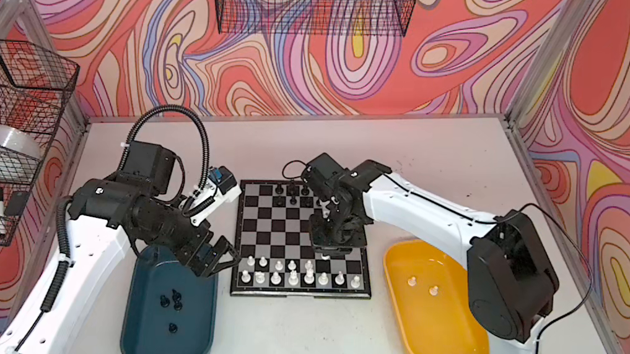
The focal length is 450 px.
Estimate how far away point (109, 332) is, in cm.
80.6
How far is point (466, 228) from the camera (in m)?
0.54
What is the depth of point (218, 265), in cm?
69.0
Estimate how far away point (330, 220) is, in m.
0.79
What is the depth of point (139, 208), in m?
0.53
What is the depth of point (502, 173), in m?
1.13
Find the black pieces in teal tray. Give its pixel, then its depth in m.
(177, 301), 0.892 m
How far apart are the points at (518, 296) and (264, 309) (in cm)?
51.6
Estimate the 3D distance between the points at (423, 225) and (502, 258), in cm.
10.7
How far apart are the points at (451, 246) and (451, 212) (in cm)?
4.2
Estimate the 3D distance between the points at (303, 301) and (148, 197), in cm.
47.5
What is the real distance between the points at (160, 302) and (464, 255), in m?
0.60
